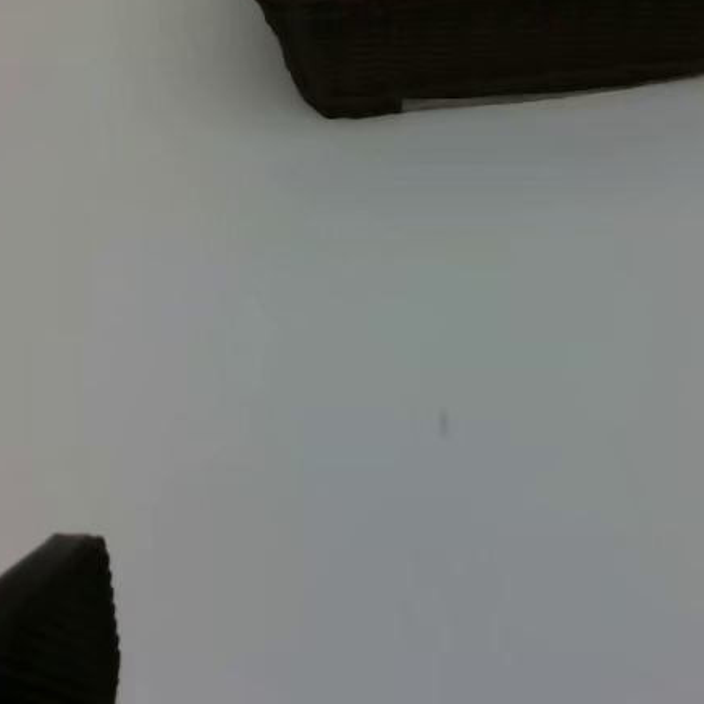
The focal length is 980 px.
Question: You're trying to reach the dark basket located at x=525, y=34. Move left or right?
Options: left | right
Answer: right

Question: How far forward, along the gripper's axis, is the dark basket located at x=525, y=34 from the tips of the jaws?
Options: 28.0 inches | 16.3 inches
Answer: 16.3 inches

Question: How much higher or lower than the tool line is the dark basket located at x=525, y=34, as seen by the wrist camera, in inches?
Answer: 0.6 inches up

